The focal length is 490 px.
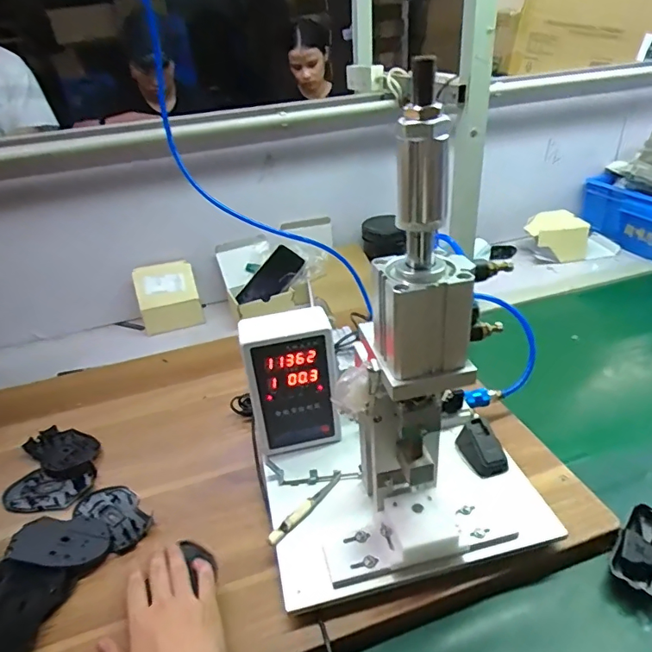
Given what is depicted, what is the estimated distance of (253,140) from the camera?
3.258ft

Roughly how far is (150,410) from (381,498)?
413mm

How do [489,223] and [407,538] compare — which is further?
[489,223]

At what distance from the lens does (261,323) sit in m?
0.583

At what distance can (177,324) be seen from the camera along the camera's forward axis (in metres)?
1.038

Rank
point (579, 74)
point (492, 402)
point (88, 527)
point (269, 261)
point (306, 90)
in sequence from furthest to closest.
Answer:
point (306, 90) → point (579, 74) → point (269, 261) → point (492, 402) → point (88, 527)

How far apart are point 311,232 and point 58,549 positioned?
77.1cm

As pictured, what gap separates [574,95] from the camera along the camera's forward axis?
1.225 m

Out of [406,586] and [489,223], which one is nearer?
[406,586]

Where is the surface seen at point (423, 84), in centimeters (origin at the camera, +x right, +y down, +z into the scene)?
(6.1, -15.0, 30.4)

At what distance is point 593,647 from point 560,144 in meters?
1.146

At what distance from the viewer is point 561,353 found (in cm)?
108.6

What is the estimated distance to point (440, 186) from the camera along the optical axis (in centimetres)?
33.4

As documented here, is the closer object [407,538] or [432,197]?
[432,197]

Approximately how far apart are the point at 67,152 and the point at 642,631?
0.971 meters

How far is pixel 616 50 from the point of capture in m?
1.190

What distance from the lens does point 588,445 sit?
2.378ft

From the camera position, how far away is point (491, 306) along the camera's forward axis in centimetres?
97.3

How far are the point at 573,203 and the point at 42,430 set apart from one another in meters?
1.353

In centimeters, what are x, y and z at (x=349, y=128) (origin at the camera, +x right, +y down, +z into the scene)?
(5.5, -46.0, 113.9)

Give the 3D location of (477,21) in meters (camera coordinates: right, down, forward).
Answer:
(0.235, -0.473, 0.757)

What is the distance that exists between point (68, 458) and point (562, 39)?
4.281 feet

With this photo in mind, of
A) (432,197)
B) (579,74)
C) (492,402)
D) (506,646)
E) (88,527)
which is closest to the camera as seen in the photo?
(432,197)
